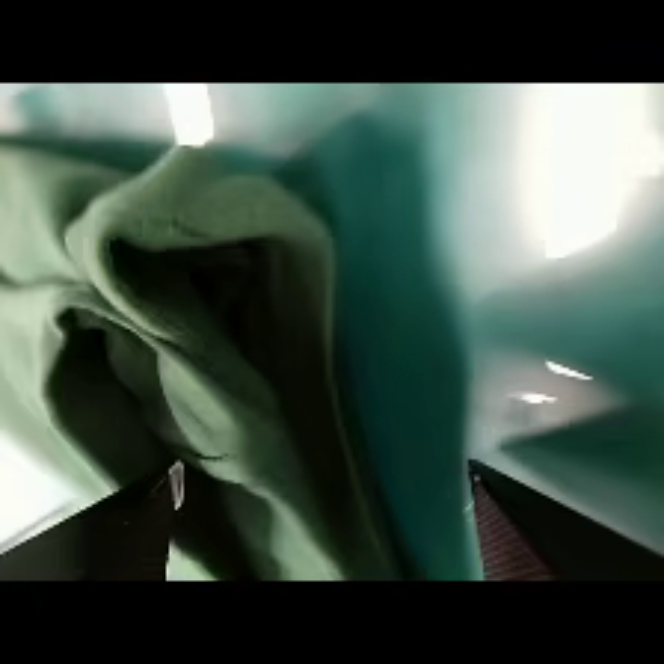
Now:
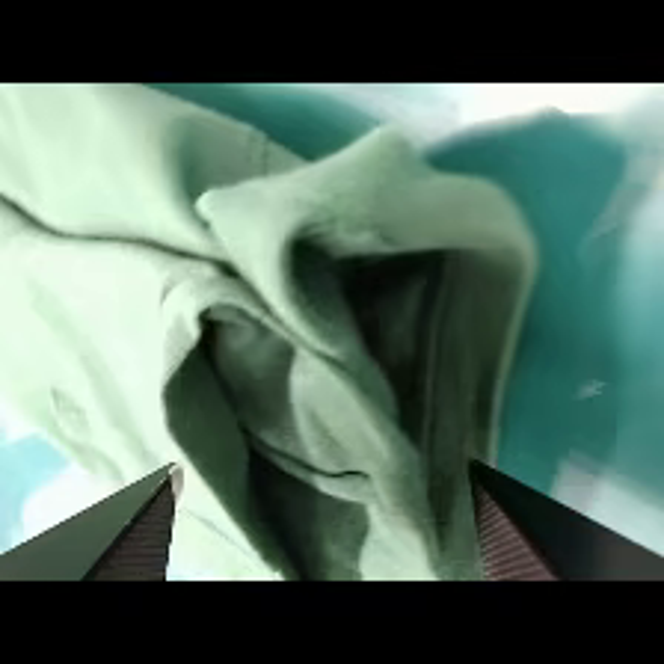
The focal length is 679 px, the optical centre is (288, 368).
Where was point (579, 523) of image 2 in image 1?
on the gripper
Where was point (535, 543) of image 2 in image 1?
on the gripper
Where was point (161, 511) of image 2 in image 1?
on the gripper
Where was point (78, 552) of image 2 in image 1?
on the gripper
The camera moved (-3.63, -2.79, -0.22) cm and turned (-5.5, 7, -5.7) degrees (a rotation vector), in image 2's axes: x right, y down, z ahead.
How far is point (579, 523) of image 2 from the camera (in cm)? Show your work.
In image 1: it moves with the camera, so can't triangulate
Estimated depth: about 12.4 cm
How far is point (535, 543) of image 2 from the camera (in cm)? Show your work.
In image 1: it moves with the camera, so can't triangulate
Estimated depth: about 12.5 cm
